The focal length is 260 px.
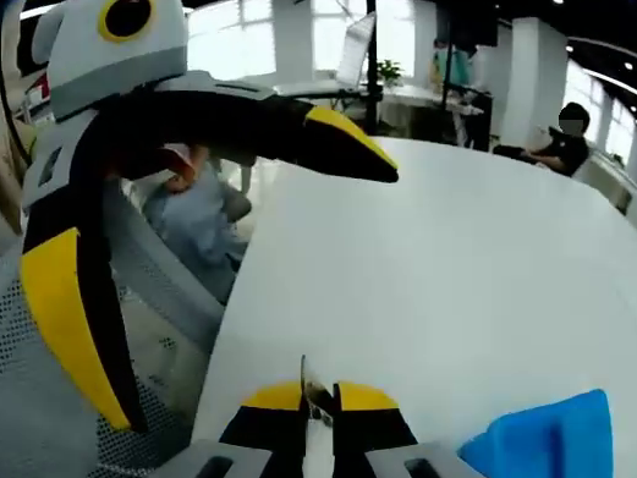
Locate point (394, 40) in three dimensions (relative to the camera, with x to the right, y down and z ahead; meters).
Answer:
(1.127, -3.023, 2.934)

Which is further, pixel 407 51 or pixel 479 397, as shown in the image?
pixel 407 51

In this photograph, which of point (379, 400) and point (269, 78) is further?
point (269, 78)

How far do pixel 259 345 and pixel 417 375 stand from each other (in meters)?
0.123

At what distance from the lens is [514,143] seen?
9.211 feet

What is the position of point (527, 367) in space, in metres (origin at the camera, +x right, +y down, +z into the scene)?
(0.183, 0.107, 0.148)

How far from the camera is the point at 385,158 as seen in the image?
111 mm

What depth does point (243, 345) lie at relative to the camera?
0.185m

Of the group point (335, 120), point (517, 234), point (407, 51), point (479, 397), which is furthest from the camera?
point (407, 51)

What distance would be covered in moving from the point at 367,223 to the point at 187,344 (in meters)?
0.237

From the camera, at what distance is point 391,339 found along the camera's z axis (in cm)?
18.8

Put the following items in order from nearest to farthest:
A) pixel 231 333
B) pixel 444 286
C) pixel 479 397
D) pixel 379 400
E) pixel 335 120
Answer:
pixel 379 400, pixel 335 120, pixel 479 397, pixel 231 333, pixel 444 286

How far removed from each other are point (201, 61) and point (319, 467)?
4724 mm

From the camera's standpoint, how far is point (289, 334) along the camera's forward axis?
0.637ft

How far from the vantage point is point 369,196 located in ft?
1.196

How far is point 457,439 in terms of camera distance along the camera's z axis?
11.7 centimetres

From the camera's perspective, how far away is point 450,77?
4.301ft

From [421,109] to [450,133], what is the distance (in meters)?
0.478

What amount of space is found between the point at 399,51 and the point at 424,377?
4298 millimetres

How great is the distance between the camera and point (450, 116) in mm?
1814

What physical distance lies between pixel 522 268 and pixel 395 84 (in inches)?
115.90

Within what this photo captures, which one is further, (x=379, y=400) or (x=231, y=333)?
(x=231, y=333)

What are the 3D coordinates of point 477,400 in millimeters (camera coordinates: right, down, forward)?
(119, 118, 137)
